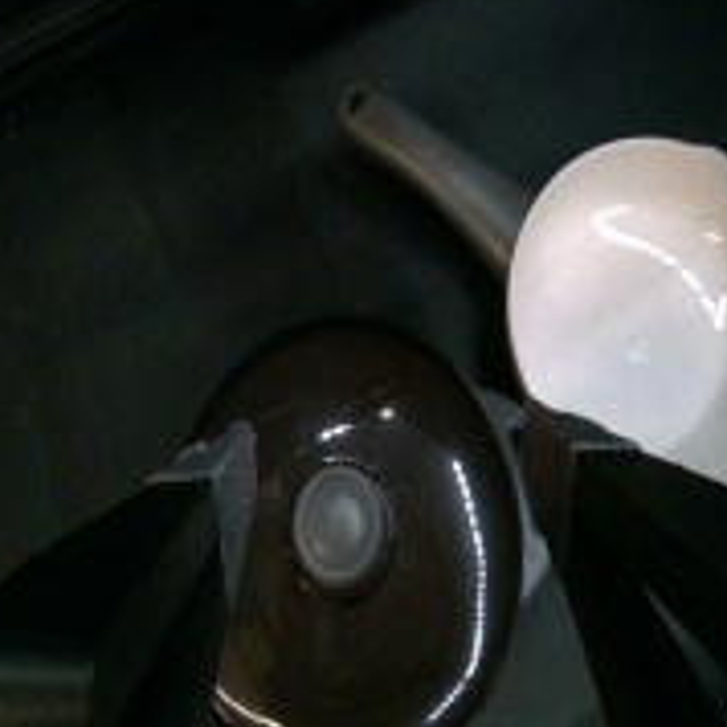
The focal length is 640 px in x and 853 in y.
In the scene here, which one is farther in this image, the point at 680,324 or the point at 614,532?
the point at 680,324

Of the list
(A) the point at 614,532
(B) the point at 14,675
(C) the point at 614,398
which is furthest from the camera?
(C) the point at 614,398

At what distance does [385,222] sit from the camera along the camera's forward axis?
305 millimetres

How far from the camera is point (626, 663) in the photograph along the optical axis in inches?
4.31

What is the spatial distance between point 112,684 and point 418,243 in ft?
0.800

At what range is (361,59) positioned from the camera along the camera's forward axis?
12.83 inches

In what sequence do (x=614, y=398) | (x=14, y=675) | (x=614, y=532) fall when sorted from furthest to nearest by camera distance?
1. (x=614, y=398)
2. (x=614, y=532)
3. (x=14, y=675)

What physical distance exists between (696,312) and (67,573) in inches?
10.52

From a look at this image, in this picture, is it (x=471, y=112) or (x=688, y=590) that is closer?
(x=688, y=590)

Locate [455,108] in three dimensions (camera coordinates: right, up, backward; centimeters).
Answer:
(4.5, 9.4, -31.4)

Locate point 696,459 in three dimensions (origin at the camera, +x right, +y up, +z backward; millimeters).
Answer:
(134, -29, -258)

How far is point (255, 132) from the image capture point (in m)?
0.318

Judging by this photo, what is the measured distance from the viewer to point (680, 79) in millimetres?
315

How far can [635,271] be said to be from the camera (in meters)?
0.281

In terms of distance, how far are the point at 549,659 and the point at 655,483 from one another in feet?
0.576

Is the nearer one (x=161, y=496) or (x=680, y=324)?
(x=161, y=496)

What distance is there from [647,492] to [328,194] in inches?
9.08

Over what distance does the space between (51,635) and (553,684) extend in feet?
0.741

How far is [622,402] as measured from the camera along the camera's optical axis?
0.269m

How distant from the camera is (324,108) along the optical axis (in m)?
0.320

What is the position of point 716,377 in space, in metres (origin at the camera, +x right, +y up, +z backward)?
(0.149, -0.004, -0.269)

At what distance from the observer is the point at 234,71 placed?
0.327 m

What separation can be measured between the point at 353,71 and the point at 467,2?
0.067 metres
